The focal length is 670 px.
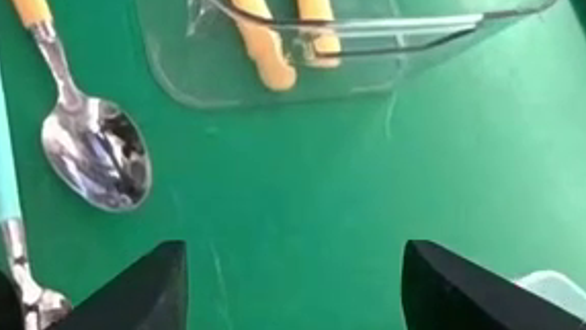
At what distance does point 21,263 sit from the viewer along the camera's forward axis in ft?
0.862

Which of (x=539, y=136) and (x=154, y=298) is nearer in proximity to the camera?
(x=154, y=298)

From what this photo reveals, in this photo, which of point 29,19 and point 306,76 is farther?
point 306,76

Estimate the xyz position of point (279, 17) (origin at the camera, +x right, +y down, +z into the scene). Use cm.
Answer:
(-0.8, -7.8, 35.3)

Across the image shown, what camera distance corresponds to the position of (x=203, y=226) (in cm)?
30.4

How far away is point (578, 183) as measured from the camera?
40.0cm

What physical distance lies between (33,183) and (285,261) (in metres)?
0.119

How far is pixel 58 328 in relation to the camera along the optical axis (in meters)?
0.072

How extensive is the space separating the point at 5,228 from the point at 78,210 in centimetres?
3.3

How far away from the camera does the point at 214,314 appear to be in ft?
0.963

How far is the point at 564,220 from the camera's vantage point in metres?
0.388

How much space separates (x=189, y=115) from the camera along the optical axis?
1.045 feet

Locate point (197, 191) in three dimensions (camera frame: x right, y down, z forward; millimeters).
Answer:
(-45, 12, 308)

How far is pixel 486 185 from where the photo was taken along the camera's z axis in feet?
1.228

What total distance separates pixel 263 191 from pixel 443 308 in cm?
23.1

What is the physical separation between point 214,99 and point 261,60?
3.3 cm

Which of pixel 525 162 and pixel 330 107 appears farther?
pixel 525 162
